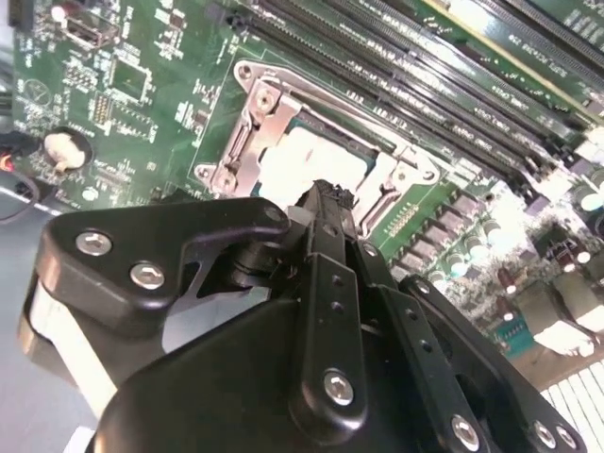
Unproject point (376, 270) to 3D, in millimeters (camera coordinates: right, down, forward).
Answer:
(23, 14, 115)

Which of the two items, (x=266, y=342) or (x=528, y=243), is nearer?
(x=266, y=342)

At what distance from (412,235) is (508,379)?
0.11 metres

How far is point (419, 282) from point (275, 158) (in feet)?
0.28

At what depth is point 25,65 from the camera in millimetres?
167

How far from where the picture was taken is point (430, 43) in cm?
14.0

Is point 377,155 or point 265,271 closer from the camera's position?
point 265,271

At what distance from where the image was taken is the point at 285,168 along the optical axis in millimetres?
173

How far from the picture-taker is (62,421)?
145 mm

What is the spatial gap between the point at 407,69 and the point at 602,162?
9.6 cm

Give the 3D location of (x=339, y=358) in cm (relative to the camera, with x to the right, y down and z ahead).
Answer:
(0.7, 2.4, 6.8)

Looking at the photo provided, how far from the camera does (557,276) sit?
0.653 feet

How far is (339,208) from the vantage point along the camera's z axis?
143 millimetres

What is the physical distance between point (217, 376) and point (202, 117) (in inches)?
5.33

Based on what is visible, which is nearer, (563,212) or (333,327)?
(333,327)

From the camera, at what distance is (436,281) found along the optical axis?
20.3cm

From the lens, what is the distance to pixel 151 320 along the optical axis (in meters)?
0.07

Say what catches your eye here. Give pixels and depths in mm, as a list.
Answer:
- silvery cpu cover (247, 127): 165 mm
